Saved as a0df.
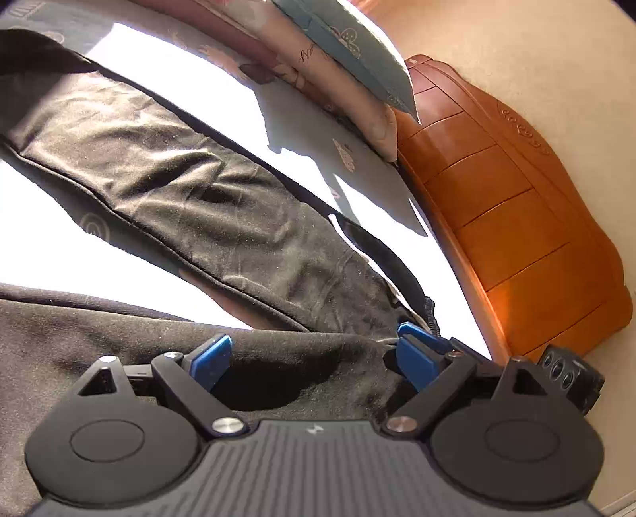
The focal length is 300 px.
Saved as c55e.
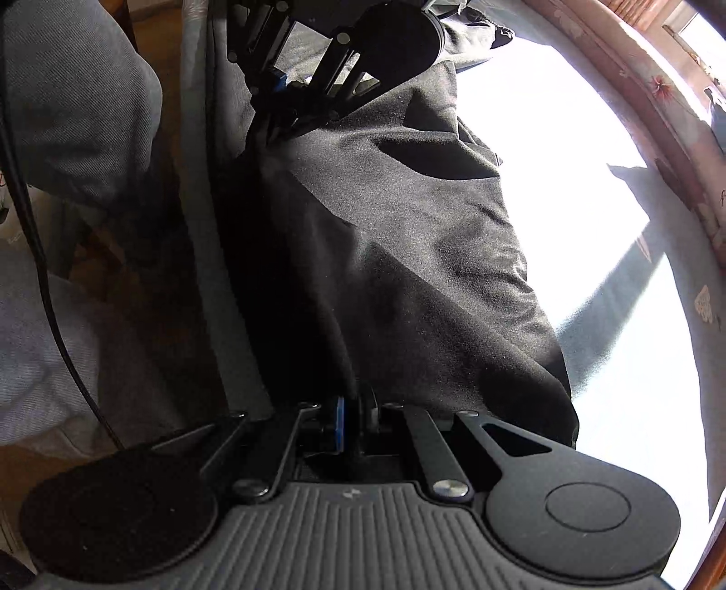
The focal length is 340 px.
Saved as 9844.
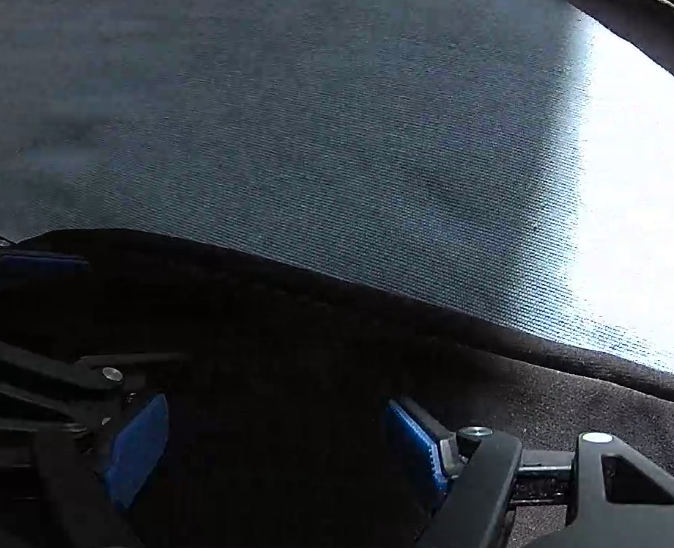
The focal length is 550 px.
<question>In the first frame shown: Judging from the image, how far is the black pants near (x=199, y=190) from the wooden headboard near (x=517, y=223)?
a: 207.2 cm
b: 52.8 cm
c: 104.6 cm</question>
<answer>c</answer>
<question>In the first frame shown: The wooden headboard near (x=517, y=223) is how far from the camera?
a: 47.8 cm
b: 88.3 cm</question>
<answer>b</answer>
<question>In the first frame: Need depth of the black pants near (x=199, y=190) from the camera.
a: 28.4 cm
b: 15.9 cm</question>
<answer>a</answer>
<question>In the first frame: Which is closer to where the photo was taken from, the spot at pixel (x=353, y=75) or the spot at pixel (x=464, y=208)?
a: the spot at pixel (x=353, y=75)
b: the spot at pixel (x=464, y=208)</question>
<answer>a</answer>
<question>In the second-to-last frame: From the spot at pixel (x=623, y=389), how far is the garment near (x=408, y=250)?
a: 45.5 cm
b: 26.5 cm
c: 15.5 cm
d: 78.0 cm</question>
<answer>b</answer>
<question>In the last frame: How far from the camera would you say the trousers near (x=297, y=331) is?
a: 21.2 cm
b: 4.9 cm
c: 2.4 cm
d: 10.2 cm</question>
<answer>a</answer>
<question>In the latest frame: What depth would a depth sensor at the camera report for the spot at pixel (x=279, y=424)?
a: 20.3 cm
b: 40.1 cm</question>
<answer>a</answer>
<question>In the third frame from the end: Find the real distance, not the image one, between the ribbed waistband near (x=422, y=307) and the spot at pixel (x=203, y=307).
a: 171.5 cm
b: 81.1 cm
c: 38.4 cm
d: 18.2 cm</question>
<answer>c</answer>
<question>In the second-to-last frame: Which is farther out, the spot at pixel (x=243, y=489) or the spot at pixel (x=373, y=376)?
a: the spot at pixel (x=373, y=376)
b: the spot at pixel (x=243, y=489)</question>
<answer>a</answer>
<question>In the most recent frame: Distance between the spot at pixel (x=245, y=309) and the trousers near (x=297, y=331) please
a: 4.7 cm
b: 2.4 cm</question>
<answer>b</answer>
